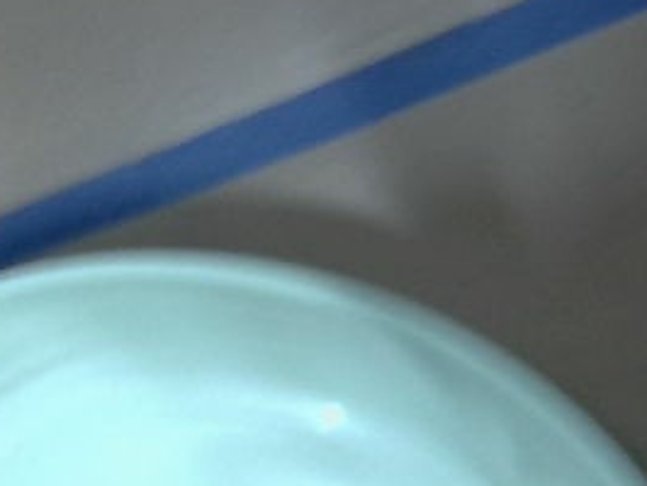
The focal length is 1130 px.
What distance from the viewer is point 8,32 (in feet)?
0.716

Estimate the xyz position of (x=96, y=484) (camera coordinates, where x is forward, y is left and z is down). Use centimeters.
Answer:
(23.1, 4.6, 4.9)

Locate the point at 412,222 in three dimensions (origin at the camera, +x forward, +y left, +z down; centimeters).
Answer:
(21.1, -1.7, -0.4)

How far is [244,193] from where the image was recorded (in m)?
0.216

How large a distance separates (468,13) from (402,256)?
45 mm

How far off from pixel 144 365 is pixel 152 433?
0.051ft

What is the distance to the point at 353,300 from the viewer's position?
0.192 meters

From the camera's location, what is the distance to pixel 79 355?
220 mm

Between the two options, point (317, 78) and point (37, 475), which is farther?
point (37, 475)

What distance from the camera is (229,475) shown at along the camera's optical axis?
225 mm

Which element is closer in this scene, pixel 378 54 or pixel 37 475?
pixel 378 54

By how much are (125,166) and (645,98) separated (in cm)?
9.7

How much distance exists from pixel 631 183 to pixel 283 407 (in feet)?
0.257

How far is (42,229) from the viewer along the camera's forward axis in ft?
0.738

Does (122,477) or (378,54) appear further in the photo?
(122,477)

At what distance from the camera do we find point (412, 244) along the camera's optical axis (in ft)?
0.695

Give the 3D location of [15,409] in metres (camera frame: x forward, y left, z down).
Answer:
(0.227, 0.060, 0.033)

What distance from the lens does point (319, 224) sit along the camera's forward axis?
8.44 inches

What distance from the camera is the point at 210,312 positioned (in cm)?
20.7

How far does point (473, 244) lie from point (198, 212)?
5.2 cm

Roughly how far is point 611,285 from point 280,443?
7.1 cm
